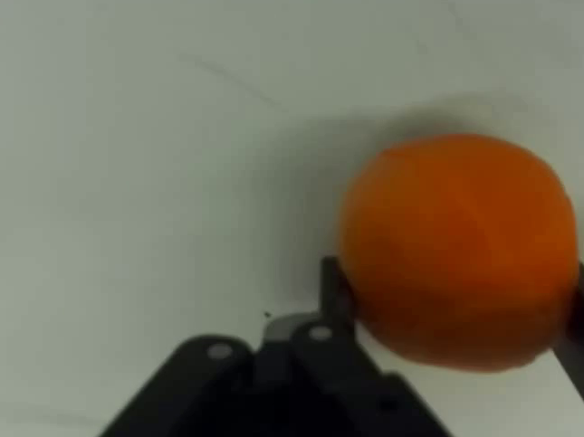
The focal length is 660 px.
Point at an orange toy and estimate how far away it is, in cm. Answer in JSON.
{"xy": [456, 246], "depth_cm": 14.1}
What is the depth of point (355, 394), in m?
0.099
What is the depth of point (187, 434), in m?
0.097
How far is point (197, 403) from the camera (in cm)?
10.4
